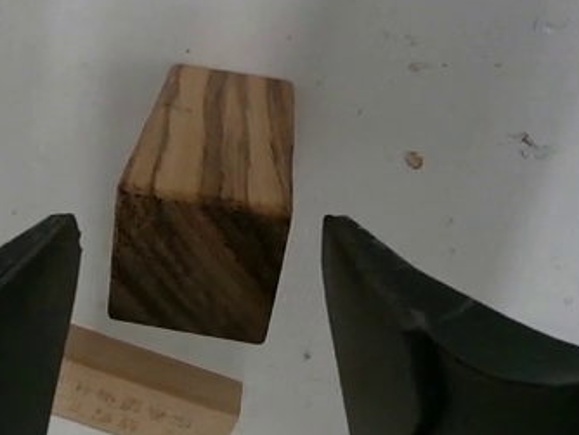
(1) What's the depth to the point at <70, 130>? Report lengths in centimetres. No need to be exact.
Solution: I'd say 17 centimetres.
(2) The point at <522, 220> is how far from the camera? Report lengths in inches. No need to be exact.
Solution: 7 inches or so.
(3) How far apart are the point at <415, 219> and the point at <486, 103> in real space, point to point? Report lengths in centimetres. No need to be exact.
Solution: About 4 centimetres, straight-line.
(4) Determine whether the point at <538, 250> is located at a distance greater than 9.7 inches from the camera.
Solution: no
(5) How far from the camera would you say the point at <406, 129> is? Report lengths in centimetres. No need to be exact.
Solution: The depth is 17 centimetres.
